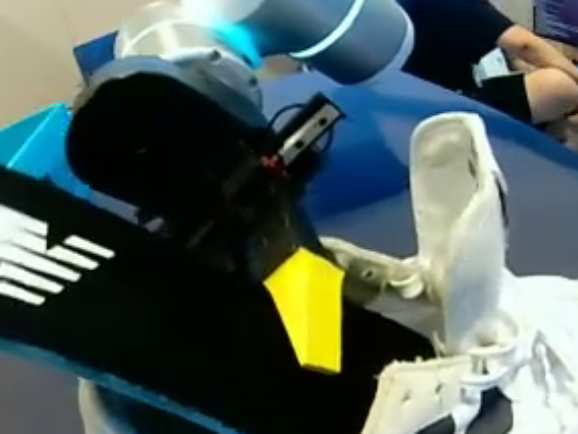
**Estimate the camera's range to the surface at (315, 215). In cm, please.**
42.4 cm

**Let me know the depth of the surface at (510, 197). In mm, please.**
414 mm

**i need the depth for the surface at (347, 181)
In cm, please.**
47.7 cm

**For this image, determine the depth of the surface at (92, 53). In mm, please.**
1458 mm

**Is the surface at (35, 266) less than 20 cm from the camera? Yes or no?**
Yes

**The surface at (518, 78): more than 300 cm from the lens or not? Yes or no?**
No

